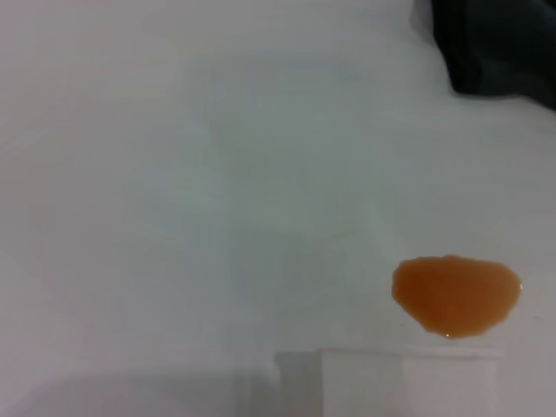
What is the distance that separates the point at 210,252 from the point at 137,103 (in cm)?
9.7

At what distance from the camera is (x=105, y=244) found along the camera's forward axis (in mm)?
250

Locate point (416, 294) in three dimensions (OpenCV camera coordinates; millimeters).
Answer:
(66, 38, 244)

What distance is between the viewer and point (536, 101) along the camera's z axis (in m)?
0.299

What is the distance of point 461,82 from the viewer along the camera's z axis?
0.978 ft

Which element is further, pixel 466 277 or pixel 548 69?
pixel 548 69

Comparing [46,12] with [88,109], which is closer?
[88,109]

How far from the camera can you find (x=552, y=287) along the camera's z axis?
0.819 feet

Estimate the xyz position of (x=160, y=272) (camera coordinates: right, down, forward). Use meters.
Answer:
(-0.052, 0.028, 0.245)

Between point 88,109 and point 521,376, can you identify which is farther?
point 88,109

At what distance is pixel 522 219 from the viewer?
0.871 feet

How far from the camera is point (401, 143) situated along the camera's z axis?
11.19 inches

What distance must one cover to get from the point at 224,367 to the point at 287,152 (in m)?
0.114

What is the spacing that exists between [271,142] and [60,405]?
15.7 centimetres

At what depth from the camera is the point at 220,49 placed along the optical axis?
309 mm

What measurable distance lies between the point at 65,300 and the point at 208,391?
7.6 cm

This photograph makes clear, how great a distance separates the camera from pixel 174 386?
0.222 metres

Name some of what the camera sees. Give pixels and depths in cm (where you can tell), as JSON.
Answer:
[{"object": "black rag", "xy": [495, 43], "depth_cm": 29.4}, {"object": "brown water stain", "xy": [456, 293]}]
